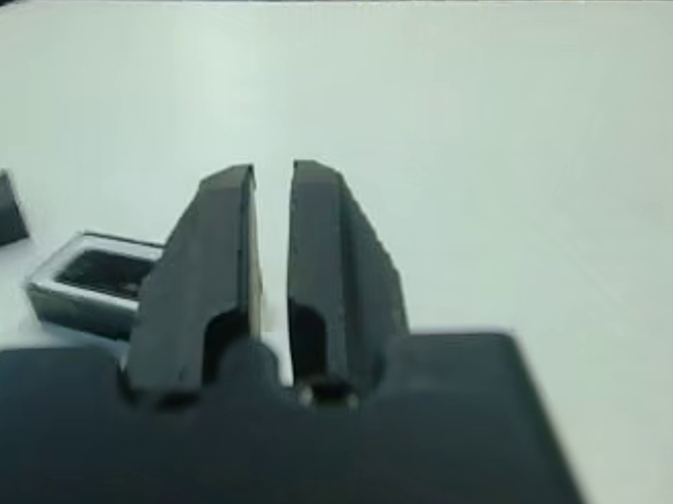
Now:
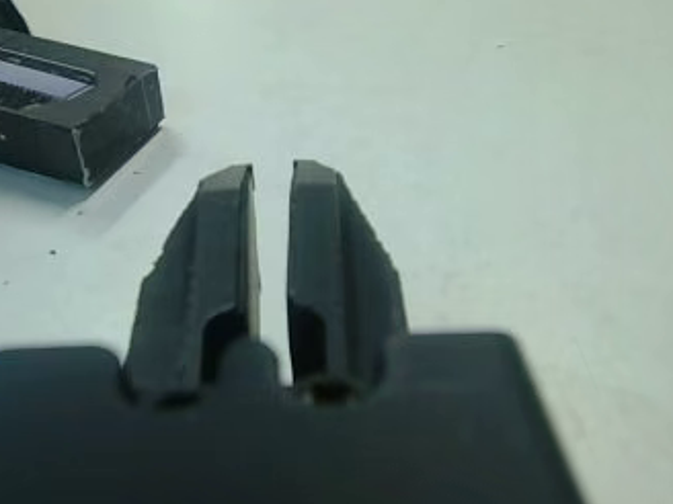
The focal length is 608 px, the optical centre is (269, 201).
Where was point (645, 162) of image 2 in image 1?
out of view
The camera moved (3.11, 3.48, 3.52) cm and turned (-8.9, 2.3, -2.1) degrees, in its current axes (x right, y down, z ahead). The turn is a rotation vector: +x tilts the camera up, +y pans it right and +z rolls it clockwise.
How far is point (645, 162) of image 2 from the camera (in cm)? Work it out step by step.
Match in image 1: out of view, so can't triangulate
Depth ≈ 22.9 cm
